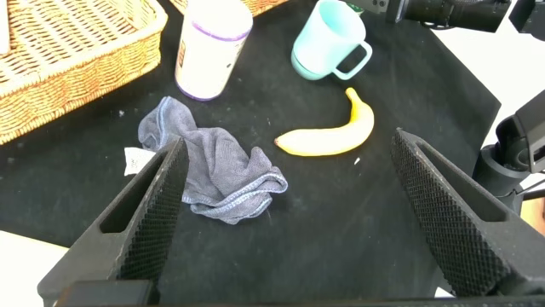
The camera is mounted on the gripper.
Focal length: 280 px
the spot at pixel <420, 55> depth (from camera) (m) ... 0.606
larger camera distance the spot at pixel <471, 66> or the spot at pixel <301, 229> ... spot at pixel <471, 66>
the spot at pixel <415, 268> depth (from camera) (m) ... 0.369
depth of the spot at pixel <88, 263> (m) ... 0.067
the spot at pixel <411, 153> observed depth (m) ... 0.104
dist the spot at pixel <411, 153> to the spot at pixel <88, 263> (m) ... 0.109
the spot at pixel <90, 131> range from camera (m) ... 0.281
